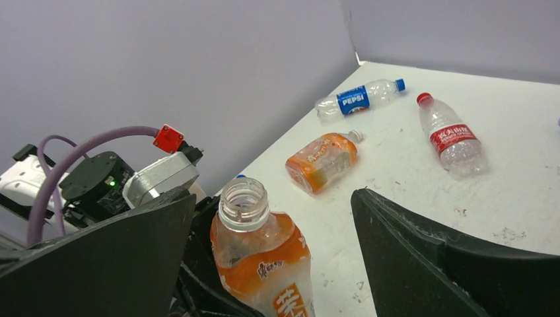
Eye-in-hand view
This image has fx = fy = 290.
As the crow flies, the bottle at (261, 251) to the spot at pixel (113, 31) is 61.6 centimetres.
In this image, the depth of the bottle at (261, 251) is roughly 18.9 centimetres.
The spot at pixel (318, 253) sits 53.8 centimetres from the camera.
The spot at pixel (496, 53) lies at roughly 61.6 centimetres from the camera.
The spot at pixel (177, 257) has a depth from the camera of 12.8 centimetres.
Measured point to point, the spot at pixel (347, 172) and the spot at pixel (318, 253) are 20.0 centimetres apart.
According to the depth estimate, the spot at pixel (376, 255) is 11.6 centimetres from the camera.
